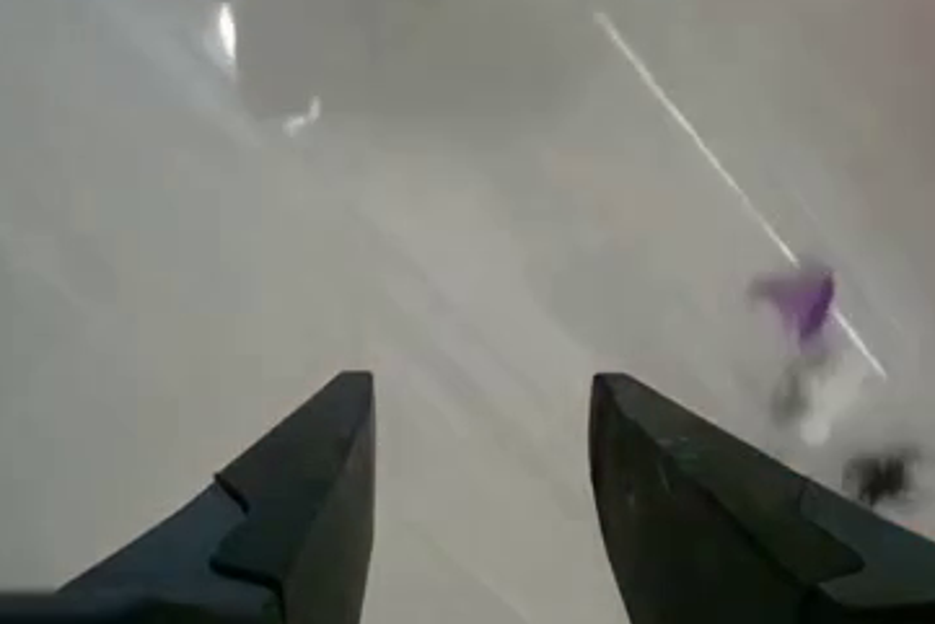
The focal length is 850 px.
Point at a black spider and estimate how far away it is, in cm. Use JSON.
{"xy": [879, 472], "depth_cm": 29.4}
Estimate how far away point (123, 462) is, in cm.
28.1
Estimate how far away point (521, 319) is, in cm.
26.8
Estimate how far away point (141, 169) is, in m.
0.247
